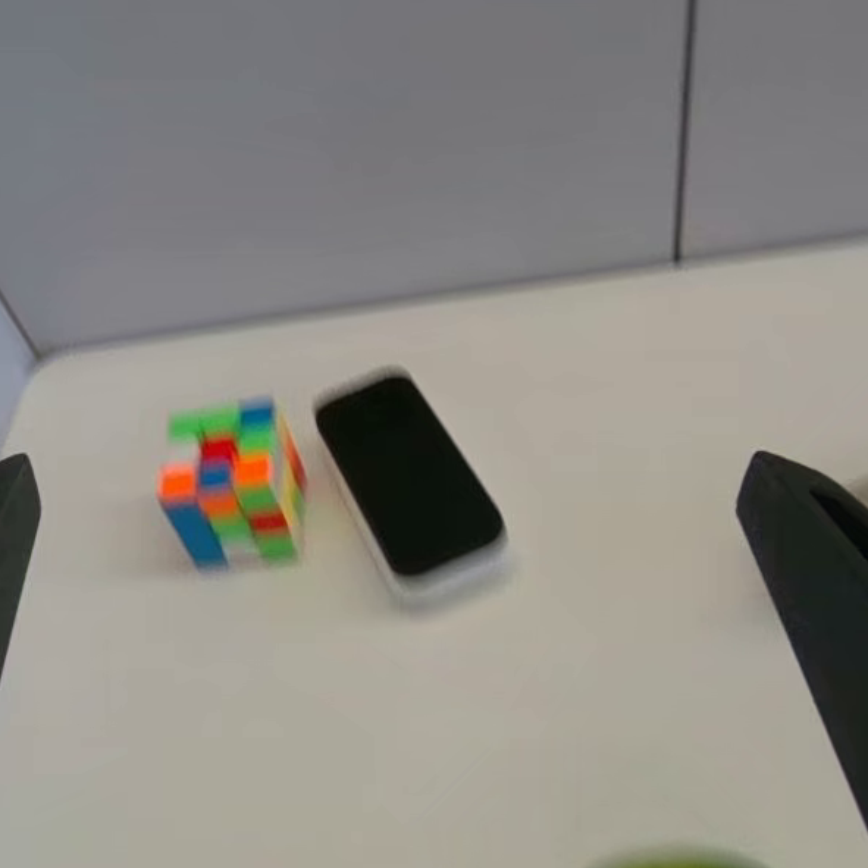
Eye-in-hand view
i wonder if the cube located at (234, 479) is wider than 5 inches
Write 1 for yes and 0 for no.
0
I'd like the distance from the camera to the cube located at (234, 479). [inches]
17.5 inches from the camera.
